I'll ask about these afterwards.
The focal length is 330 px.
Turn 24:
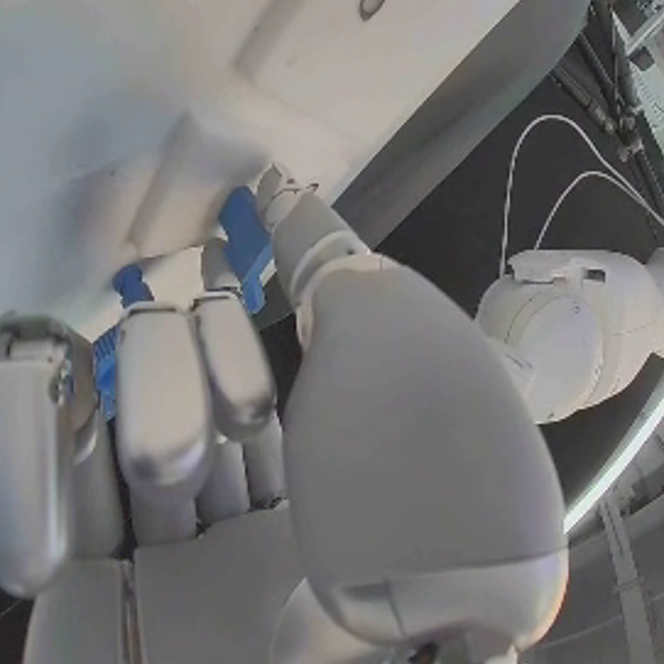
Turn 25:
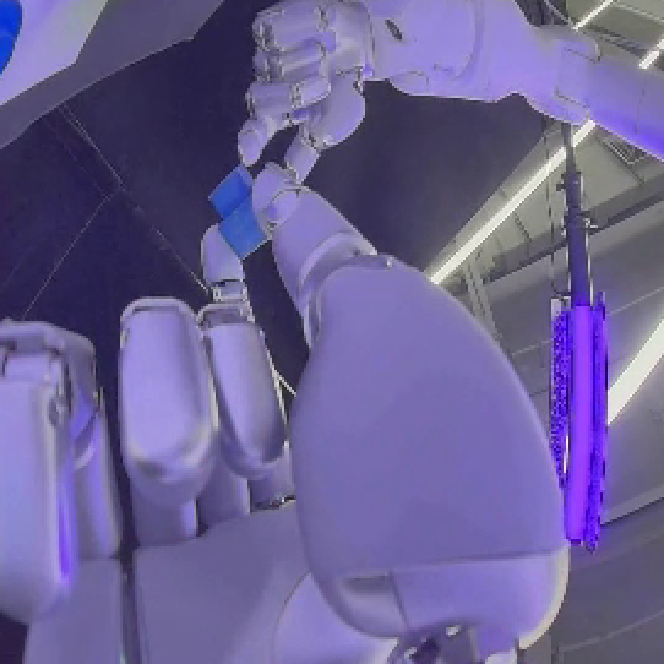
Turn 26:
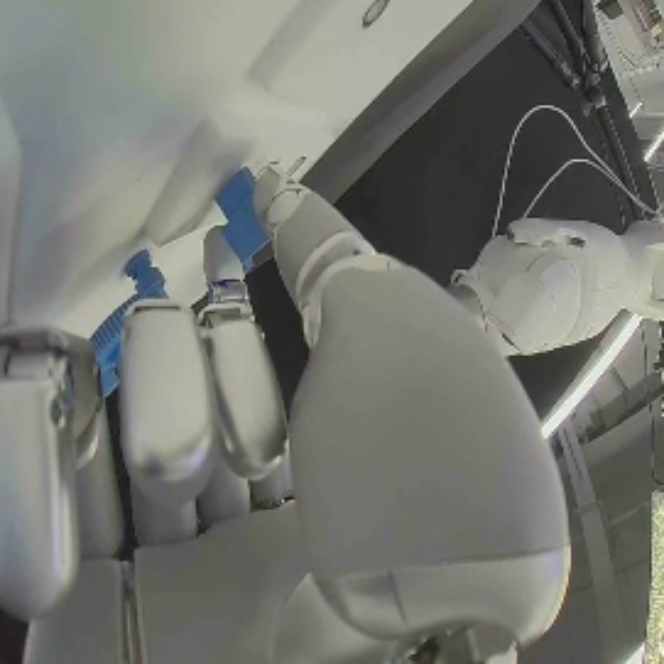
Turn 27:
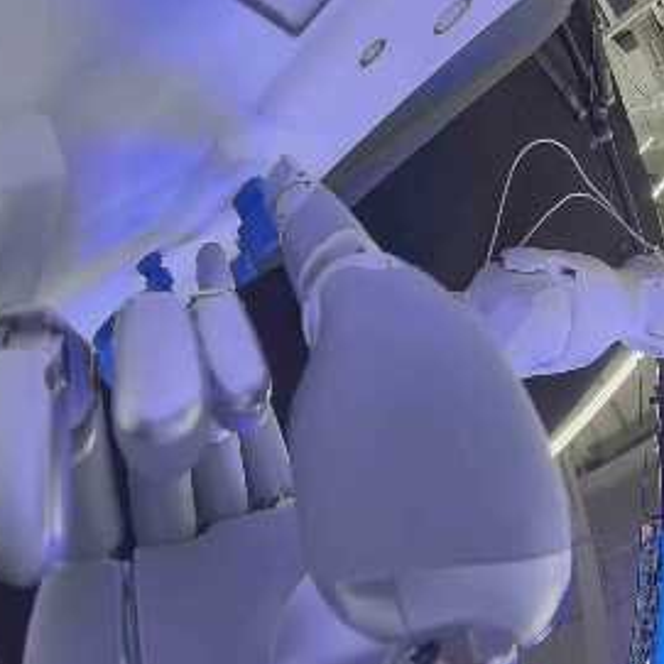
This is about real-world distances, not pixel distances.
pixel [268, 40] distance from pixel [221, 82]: 0.017 meters
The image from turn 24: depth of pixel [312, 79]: 0.104 meters
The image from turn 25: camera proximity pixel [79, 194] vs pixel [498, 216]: Pixel [79, 194]
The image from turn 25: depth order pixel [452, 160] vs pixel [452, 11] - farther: Pixel [452, 160]
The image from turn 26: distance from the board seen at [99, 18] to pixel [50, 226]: 0.052 meters
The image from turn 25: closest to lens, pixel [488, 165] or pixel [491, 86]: Pixel [491, 86]
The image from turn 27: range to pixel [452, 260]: 0.651 meters
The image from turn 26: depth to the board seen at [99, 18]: 0.039 meters
